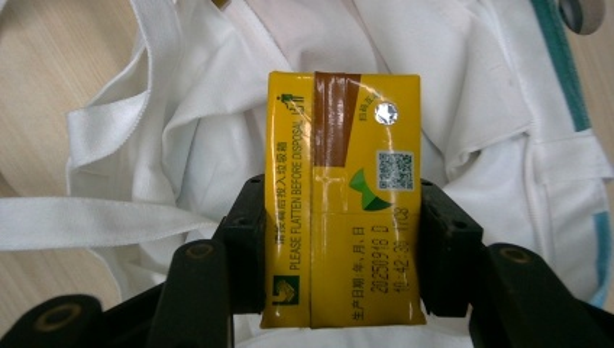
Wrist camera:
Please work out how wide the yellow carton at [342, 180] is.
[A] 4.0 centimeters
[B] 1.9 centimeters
A
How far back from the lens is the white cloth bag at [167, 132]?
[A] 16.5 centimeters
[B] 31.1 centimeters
A
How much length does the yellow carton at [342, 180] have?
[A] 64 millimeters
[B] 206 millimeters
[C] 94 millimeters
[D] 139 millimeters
A
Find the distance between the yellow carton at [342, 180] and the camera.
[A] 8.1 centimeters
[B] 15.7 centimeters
A
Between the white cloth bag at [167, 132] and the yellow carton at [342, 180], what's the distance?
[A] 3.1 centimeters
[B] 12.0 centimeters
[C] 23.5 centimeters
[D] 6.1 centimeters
B
